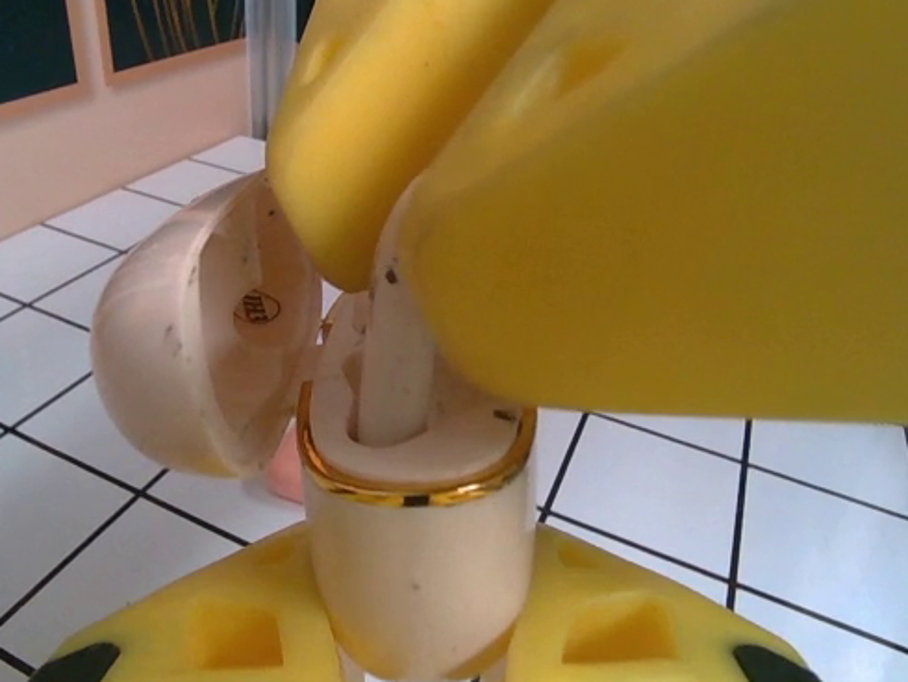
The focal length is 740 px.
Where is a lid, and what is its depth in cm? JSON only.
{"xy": [191, 358], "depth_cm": 8.1}
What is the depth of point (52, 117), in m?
0.639
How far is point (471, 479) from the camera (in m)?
0.063
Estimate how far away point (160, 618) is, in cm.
7.2
